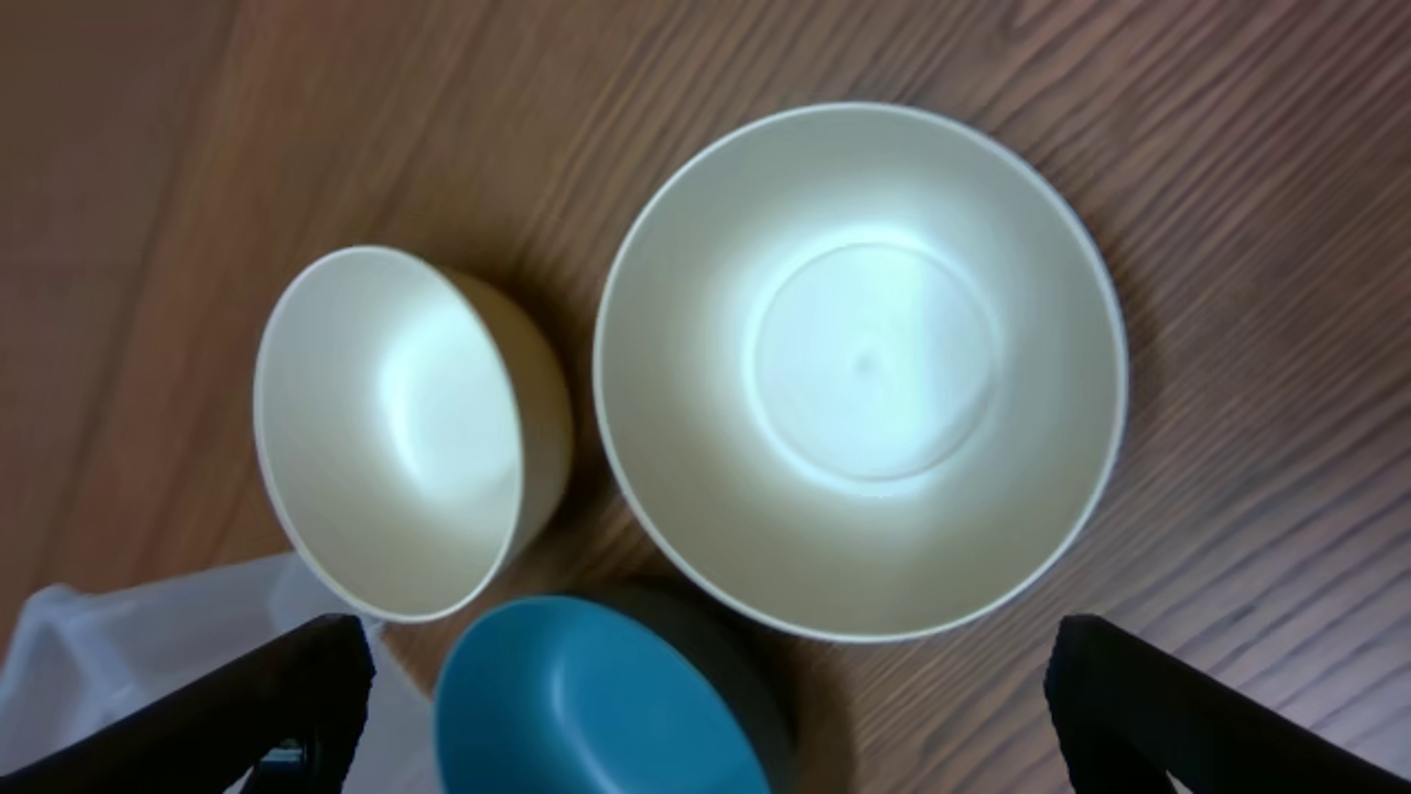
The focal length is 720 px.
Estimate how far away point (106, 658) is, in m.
0.32
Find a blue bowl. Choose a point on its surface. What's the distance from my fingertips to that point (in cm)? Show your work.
Where the fingertips would meet: at (697, 656), depth: about 9.5 cm
Blue bowl: at (596, 695), depth: about 36.0 cm
Forward = object depth - fingertip depth = 36.0 - 9.5 = 26.5 cm
Right of the fingertips: about -5.2 cm
Down from the fingertips: about 11.7 cm
Distance = sqrt(forward^2 + right^2 + down^2) = sqrt(26.5^2 + (-5.2)^2 + 11.7^2) = 29.4 cm
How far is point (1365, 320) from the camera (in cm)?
21.4
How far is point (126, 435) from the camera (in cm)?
53.7
